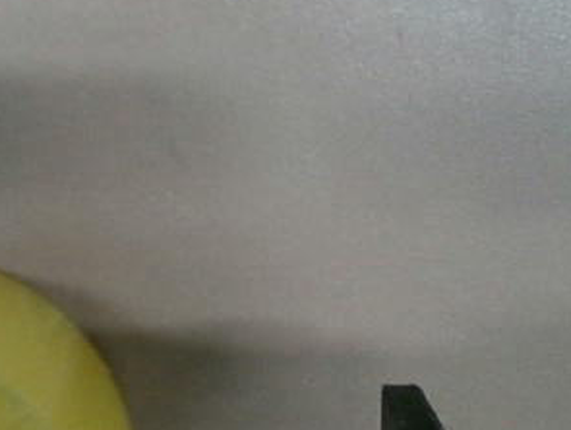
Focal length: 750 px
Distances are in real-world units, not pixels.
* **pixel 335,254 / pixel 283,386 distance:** 37 millimeters
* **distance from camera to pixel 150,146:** 183 millimeters
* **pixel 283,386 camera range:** 200 millimeters
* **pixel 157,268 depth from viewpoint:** 191 millimeters
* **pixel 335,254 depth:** 194 millimeters
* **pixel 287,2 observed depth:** 178 millimeters
